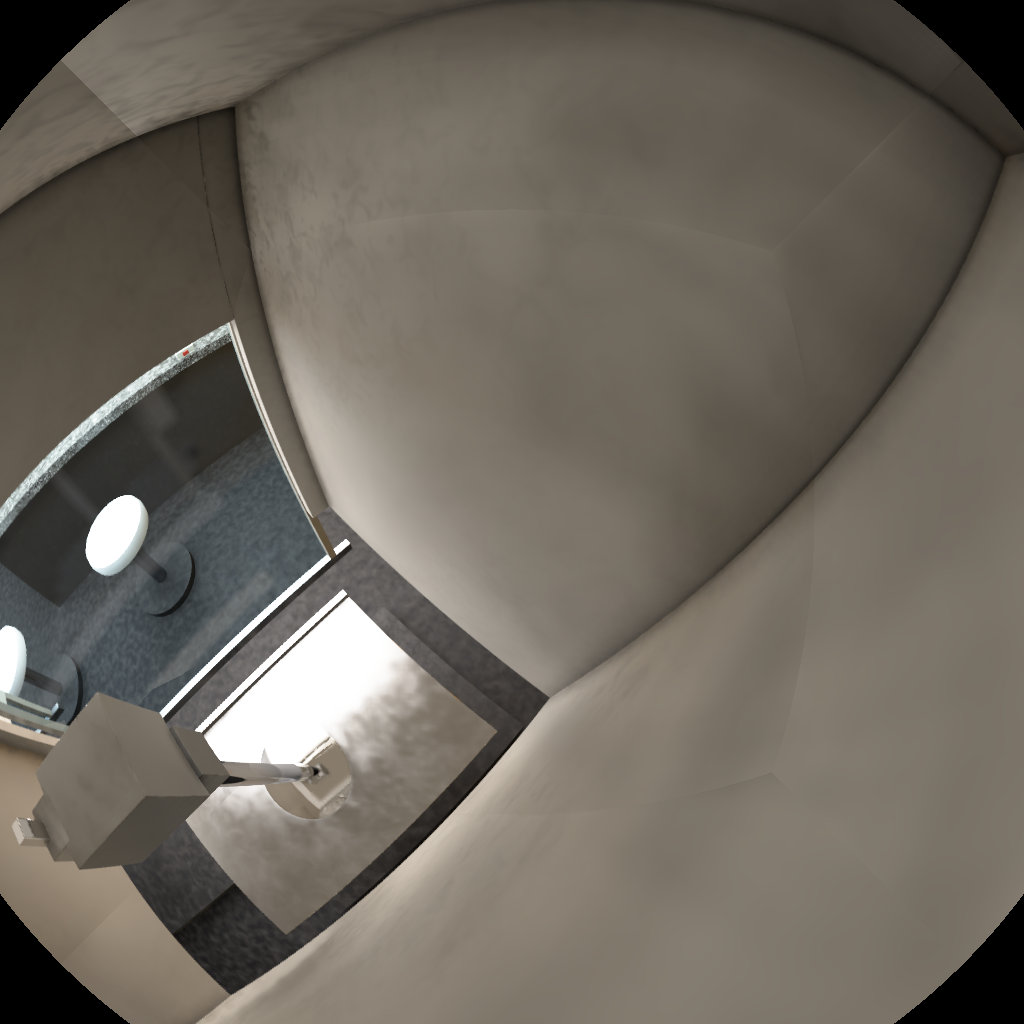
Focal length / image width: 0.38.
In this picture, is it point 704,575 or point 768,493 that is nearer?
point 768,493

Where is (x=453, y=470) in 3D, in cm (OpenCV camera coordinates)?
(-6.3, -4.4, 40.8)

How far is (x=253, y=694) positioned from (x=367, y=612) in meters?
0.893

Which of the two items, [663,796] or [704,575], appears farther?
[704,575]

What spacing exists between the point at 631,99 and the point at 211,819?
4.948 ft

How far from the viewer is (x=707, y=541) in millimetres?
246

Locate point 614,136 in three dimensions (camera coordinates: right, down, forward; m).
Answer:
(0.049, -0.181, 0.118)

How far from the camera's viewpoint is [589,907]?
7.9 cm

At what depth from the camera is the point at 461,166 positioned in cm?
17.2

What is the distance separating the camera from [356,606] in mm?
1091

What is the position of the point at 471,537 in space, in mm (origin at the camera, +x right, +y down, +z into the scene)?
(-51, 32, 482)

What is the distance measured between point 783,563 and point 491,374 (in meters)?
0.235

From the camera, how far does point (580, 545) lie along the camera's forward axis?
0.346 m

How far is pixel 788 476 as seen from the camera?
177mm

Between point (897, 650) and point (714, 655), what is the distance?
4.71 inches

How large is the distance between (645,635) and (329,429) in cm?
56.4

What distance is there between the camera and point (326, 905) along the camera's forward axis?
88.8cm

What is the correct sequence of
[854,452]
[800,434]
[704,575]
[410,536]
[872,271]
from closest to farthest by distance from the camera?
[872,271]
[854,452]
[800,434]
[704,575]
[410,536]

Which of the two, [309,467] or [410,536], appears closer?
[410,536]

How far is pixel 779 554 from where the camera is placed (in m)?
0.163

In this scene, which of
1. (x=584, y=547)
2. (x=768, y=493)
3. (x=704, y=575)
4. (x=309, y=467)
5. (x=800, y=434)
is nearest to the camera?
(x=800, y=434)

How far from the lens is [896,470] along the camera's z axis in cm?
8.7

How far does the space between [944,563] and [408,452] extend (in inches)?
18.48
